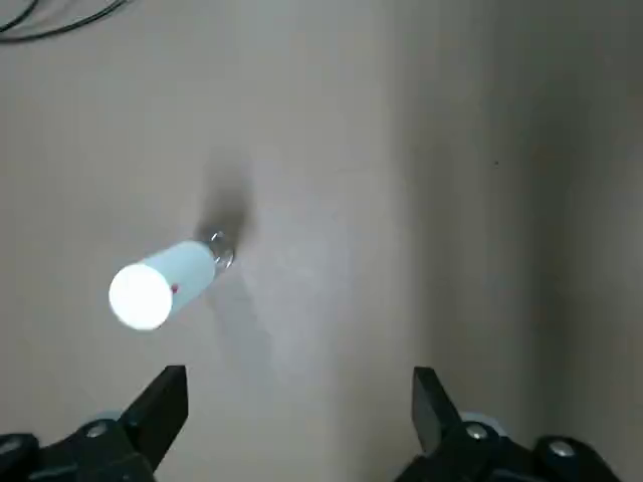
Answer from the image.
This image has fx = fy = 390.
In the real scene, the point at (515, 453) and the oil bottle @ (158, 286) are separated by 32.4 centimeters, point to point.
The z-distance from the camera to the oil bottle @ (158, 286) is 35.3 centimeters.
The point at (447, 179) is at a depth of 47.5 centimeters.
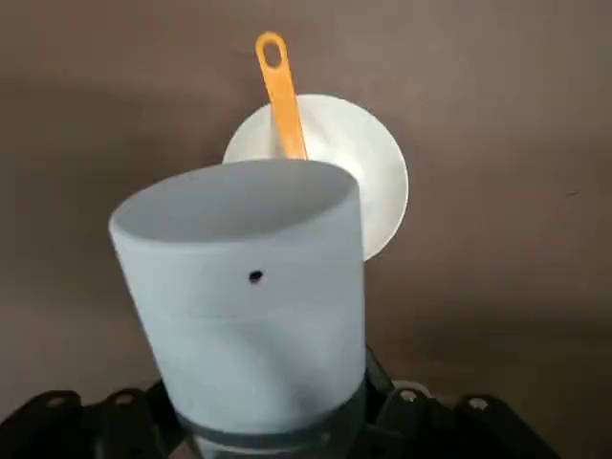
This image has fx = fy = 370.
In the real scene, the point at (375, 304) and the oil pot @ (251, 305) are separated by 20.7 centimeters, point to point.
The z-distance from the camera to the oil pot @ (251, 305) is 6.9 centimeters.
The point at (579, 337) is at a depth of 27.5 centimeters.
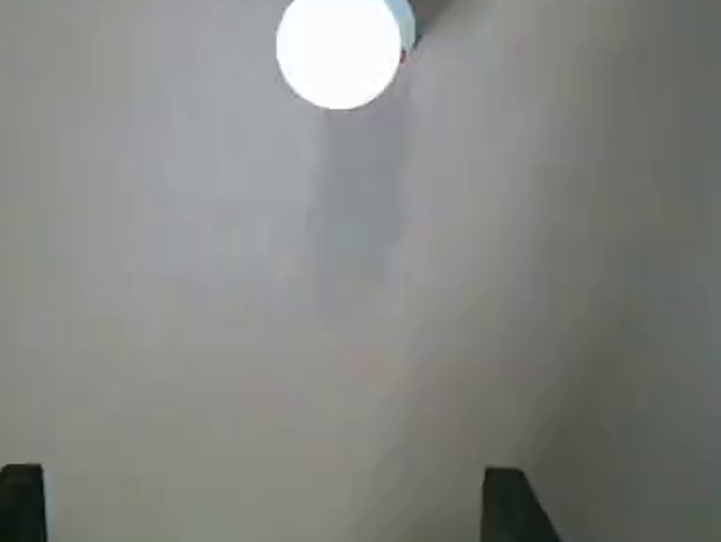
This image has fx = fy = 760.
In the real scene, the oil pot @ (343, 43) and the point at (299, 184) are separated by 21.9 centimeters, point to point.
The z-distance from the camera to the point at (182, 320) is 62.2 centimeters.
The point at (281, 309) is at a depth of 60.7 centimeters.
